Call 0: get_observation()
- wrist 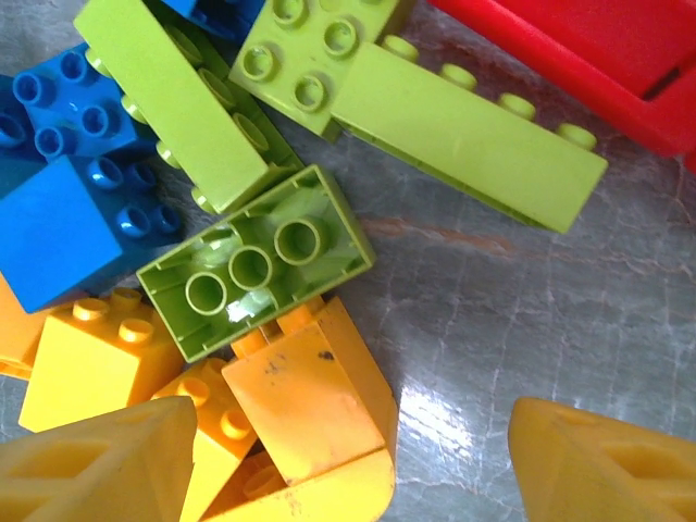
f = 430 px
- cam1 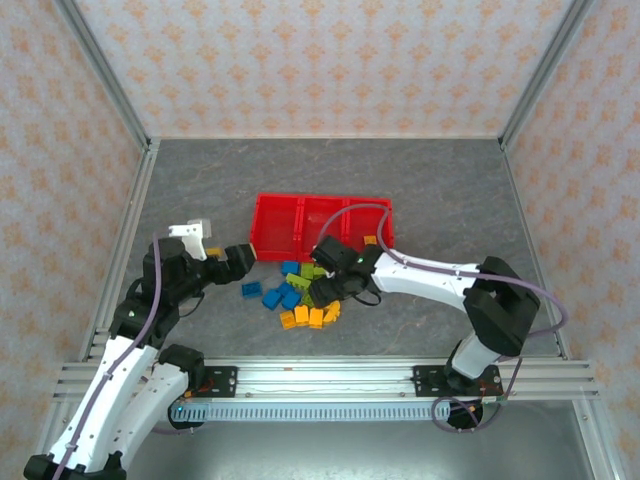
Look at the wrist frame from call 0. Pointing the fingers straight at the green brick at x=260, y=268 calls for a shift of 2.8 cm left and 1.4 cm up.
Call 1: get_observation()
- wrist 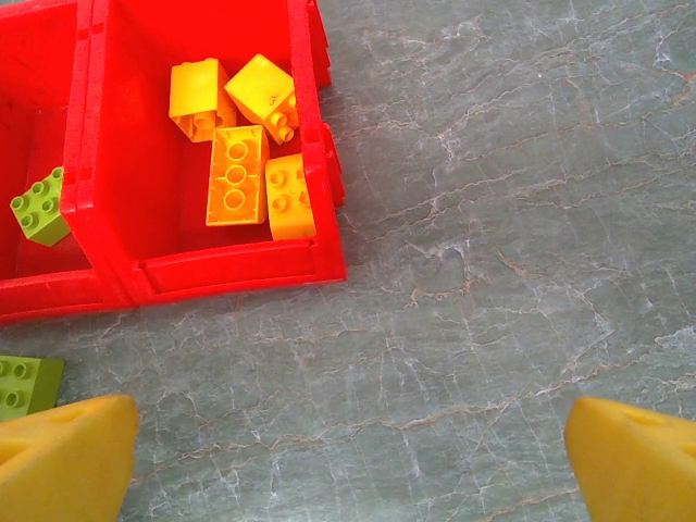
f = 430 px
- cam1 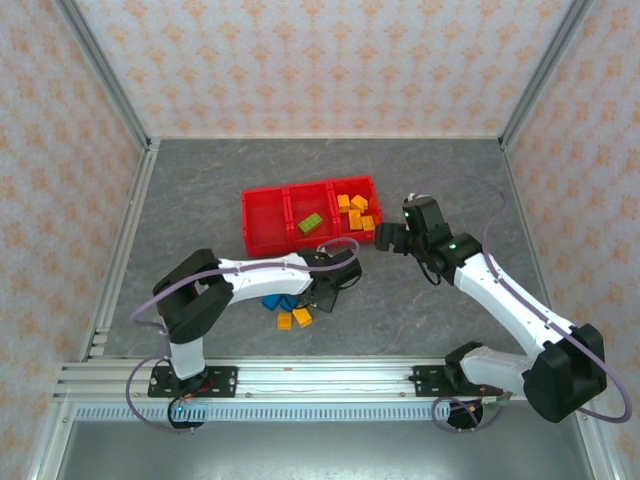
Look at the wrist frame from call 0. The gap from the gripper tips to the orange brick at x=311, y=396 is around 2.4 cm.
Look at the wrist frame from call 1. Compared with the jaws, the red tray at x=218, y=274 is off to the left.
